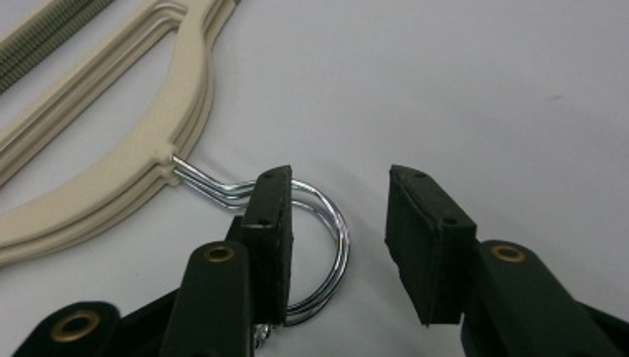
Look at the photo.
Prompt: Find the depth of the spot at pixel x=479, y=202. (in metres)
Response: 0.13 m

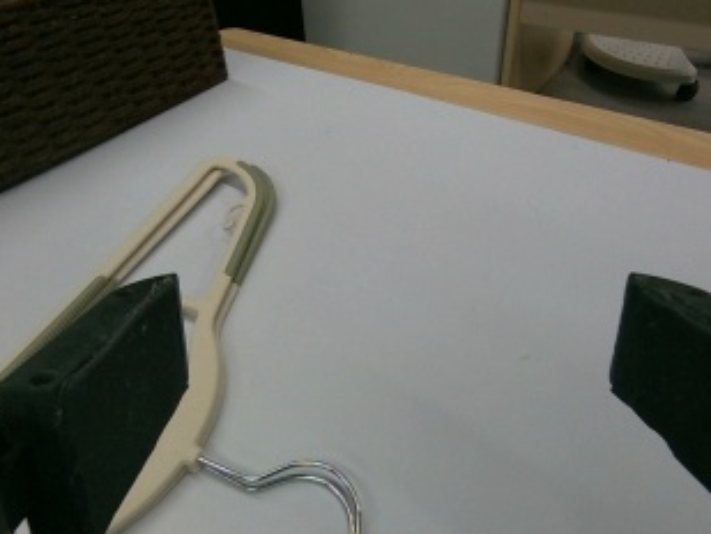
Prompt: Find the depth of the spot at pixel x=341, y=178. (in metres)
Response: 0.38 m

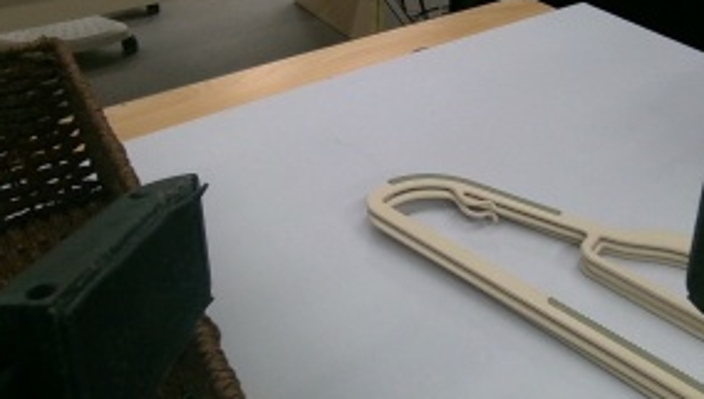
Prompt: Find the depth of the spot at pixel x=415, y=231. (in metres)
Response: 0.35 m

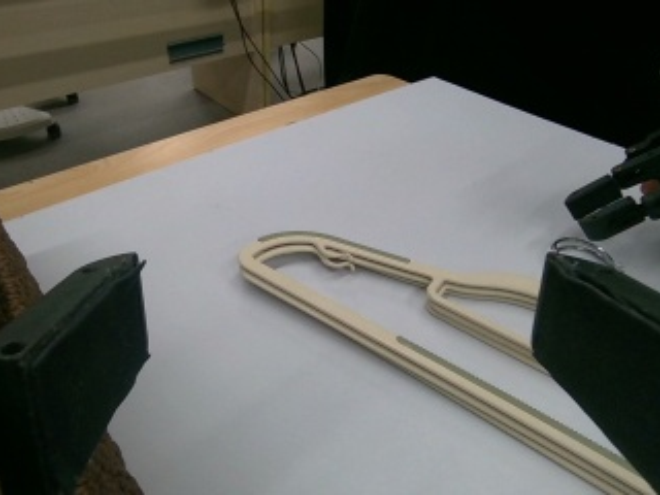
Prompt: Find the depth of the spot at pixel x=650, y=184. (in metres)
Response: 0.39 m

